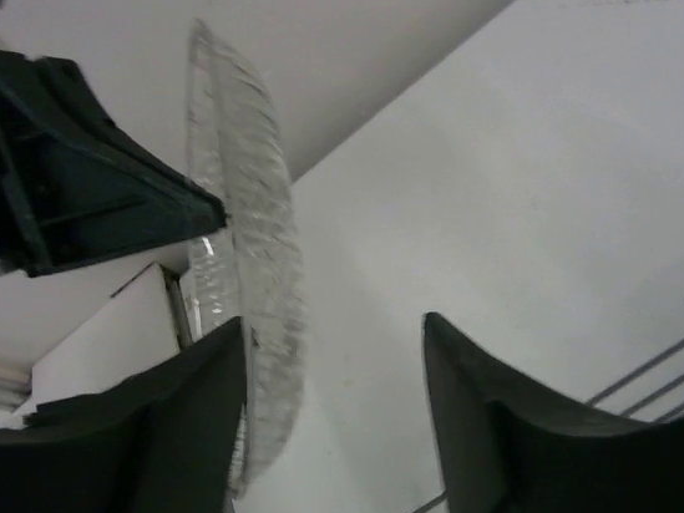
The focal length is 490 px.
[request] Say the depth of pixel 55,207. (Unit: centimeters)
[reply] Around 23.1 cm.
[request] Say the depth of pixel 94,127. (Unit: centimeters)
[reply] Around 23.2 cm.
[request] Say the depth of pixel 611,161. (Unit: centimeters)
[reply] Around 42.2 cm.
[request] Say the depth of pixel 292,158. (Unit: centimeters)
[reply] Around 67.0 cm.
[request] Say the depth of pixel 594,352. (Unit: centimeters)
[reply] Around 36.2 cm.
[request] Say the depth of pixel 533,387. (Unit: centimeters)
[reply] Around 8.7 cm.
